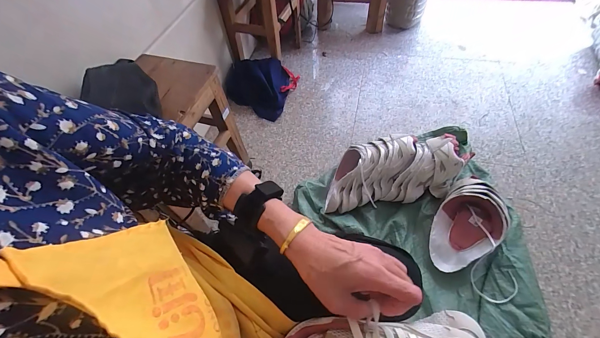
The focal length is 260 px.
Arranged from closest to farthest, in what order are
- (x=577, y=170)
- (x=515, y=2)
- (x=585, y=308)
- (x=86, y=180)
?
(x=86, y=180) < (x=585, y=308) < (x=577, y=170) < (x=515, y=2)

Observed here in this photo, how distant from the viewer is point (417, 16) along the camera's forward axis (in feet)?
5.78

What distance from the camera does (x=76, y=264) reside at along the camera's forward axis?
0.630ft

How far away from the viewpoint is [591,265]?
0.74 m

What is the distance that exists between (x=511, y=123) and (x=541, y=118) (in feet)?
0.46

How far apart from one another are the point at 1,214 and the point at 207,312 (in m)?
0.17

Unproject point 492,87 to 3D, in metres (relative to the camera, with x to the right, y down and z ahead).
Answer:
(0.910, -0.384, 1.237)

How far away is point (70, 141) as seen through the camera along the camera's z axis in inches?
8.69

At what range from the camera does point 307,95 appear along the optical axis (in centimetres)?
130.3

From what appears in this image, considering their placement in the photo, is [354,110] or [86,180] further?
[354,110]

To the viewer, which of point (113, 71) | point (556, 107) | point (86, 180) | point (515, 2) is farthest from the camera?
point (515, 2)

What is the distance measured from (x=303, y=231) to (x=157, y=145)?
197mm

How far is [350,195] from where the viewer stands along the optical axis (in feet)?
2.67

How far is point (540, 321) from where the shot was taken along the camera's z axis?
2.080 feet

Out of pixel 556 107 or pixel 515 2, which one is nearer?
pixel 556 107

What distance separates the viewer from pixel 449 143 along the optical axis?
2.643 ft

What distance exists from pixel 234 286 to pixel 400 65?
1493 millimetres

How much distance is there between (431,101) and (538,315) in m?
0.88

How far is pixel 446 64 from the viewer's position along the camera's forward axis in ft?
4.67

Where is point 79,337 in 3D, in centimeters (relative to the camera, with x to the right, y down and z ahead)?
(-14.9, 11.3, 17.6)

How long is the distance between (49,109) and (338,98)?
1.19 metres

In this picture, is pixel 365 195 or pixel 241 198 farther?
pixel 365 195

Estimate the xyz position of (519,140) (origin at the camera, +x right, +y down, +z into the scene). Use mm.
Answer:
(865, -110, 1029)
